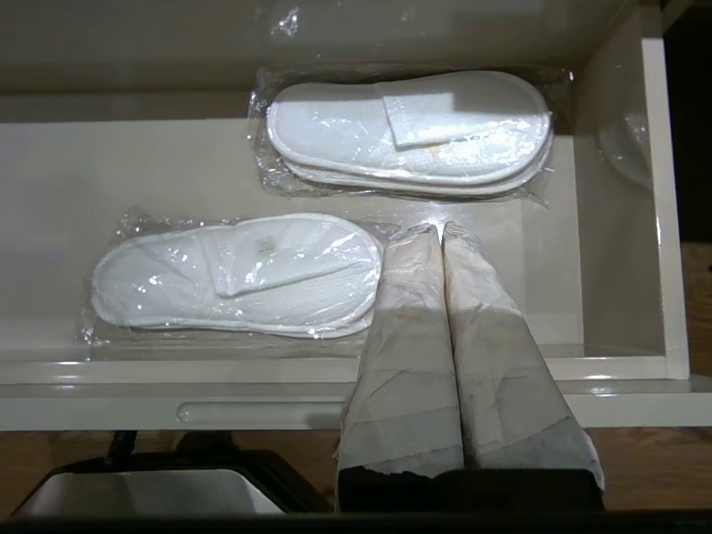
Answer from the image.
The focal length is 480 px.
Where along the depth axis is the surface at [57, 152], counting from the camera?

51.1 cm, roughly.

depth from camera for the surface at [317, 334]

It's 42.0 cm away.

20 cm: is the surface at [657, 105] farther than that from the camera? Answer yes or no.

yes

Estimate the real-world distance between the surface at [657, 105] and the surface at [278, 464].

Around 67.5 cm.

